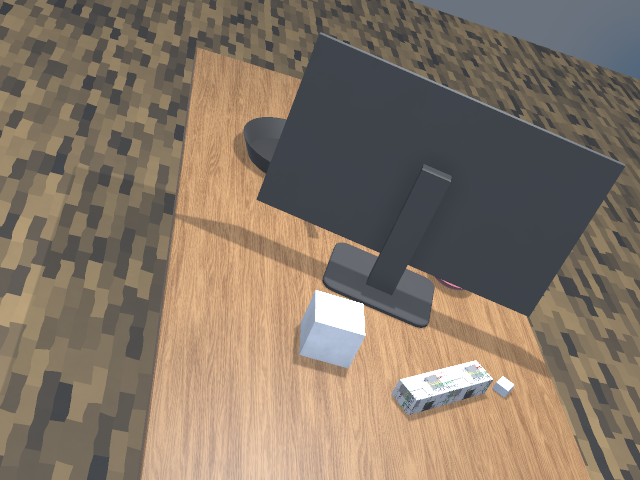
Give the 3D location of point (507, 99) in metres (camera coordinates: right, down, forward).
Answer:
(1.100, -0.824, 5.135)

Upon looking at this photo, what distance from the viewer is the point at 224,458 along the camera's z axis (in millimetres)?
1235

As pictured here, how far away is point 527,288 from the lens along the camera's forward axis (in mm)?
1658

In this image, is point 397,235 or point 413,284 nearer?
point 397,235

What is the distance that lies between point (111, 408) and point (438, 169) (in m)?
1.121

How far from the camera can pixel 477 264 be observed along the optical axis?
1654 mm

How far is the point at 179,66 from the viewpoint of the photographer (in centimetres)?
393.5

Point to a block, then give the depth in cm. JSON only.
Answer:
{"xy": [503, 386], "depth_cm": 157.1}

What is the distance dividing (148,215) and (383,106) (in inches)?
61.59

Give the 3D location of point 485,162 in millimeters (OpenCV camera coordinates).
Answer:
(293, -137, 1550)

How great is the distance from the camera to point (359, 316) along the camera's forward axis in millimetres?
1483

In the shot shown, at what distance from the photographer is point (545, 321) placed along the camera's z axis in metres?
3.288

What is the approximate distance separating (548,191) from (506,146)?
0.374 feet

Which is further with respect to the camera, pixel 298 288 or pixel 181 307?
pixel 298 288

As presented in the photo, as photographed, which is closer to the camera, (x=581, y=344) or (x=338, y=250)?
(x=338, y=250)

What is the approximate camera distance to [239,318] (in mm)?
1493

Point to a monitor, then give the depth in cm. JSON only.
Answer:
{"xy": [428, 186], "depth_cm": 156.6}

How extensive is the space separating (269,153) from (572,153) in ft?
2.405

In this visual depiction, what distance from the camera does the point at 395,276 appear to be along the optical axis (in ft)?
5.485
